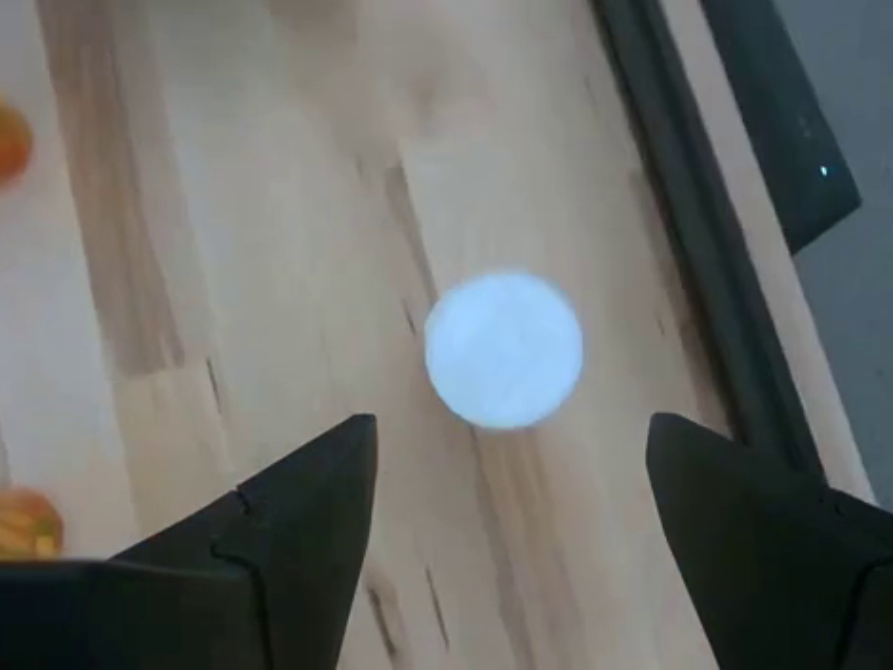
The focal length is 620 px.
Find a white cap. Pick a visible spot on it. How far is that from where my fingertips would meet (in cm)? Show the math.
Where the fingertips would meet: pixel (517, 436), depth: about 10.9 cm
White cap: pixel (501, 330), depth: about 17.6 cm
Ahead = object depth - fingertip depth = 17.6 - 10.9 = 6.7 cm
Right of the fingertips: about 0.2 cm
Down from the fingertips: about -1.9 cm
Distance = sqrt(ahead^2 + right^2 + down^2) = sqrt(6.7^2 + 0.2^2 + (-1.9)^2) = 7.0 cm
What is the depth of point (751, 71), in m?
0.659
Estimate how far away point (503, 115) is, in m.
0.256
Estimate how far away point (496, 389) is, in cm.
17.4
